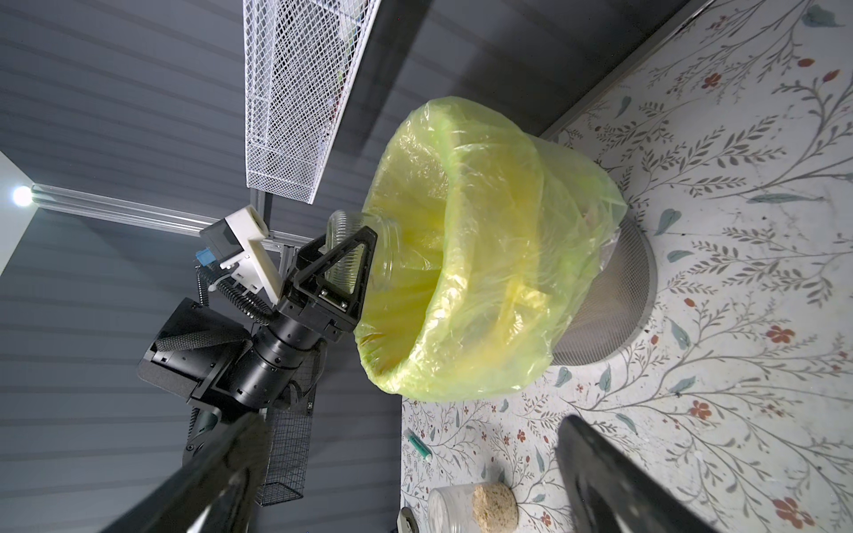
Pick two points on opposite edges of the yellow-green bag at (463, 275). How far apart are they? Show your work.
Real size ≈ 20.5 cm
Opposite edges: (410, 397), (525, 134)
Size in pixels = √((525 - 410)² + (397 - 134)²) = 287 px
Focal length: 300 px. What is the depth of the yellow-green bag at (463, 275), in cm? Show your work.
Depth = focal length × real size / size in pixels = 300 × 20.5 / 287 = 21.4 cm
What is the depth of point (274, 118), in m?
0.464
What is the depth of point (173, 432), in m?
0.673
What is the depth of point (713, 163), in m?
0.307
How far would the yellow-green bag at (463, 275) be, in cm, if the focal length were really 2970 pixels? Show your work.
Depth = focal length × real size / size in pixels = 2970 × 20.5 / 287 = 212.1 cm
